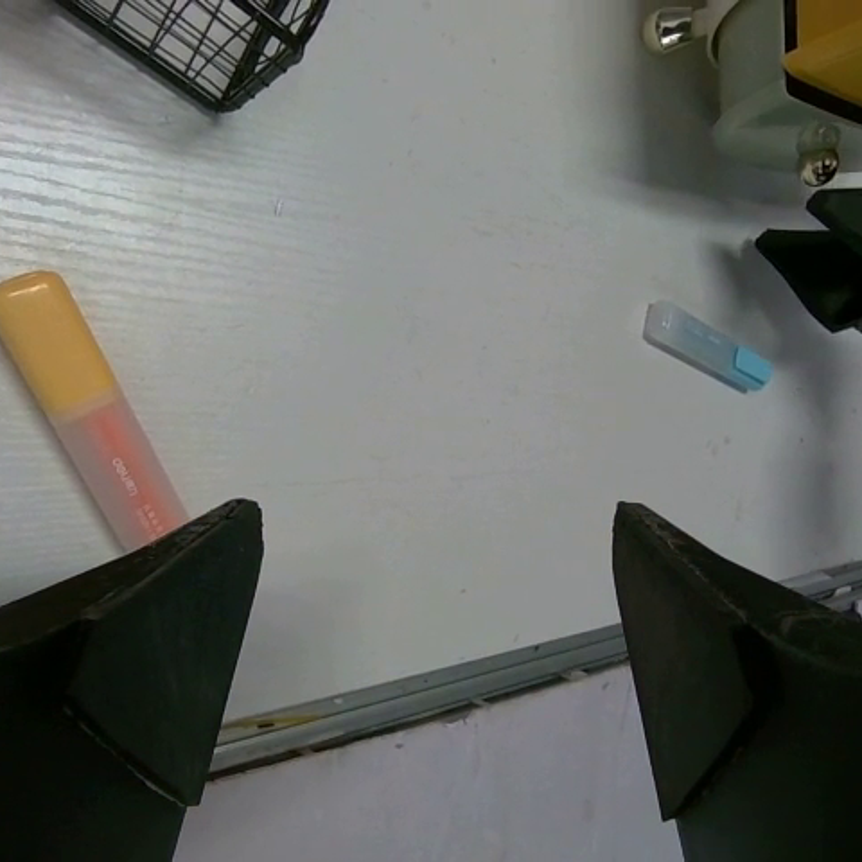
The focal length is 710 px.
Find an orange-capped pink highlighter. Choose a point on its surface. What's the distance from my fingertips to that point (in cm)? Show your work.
Where the fingertips would meet: at (433, 517), depth ≈ 14.9 cm
Orange-capped pink highlighter: at (35, 315), depth ≈ 21.5 cm
Forward = object depth - fingertip depth = 21.5 - 14.9 = 6.6 cm
Right of the fingertips ≈ -12.5 cm
Down from the fingertips ≈ -5.4 cm
Total distance = √(forward² + right² + down²) = √(6.6² + (-12.5)² + (-5.4)²) = 15.1 cm
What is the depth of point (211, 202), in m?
0.261
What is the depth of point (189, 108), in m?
0.254
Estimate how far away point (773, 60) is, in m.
0.345
